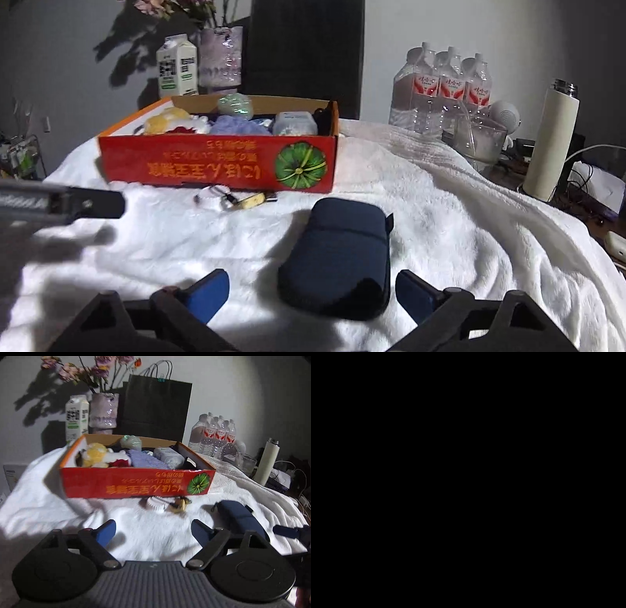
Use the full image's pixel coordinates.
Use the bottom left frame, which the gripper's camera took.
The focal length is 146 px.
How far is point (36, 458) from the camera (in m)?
0.665
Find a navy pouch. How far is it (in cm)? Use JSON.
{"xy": [241, 516], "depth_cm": 22.9}
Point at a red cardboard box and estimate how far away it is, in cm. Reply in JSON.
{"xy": [136, 482], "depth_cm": 27.0}
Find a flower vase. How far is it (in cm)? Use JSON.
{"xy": [104, 411], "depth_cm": 48.0}
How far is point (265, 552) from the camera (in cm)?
5.5
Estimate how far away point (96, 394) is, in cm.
44.4
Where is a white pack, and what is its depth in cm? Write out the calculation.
Position in the image: (169, 455)
Edges: (156, 447), (182, 466)
Size in the image = sqrt((182 - 156)^2 + (466 - 447)^2) = 32 px
Real size: about 9.4 cm
Depth = focal length * real size / size in the image = 146 * 9.4 / 32 = 42.9 cm
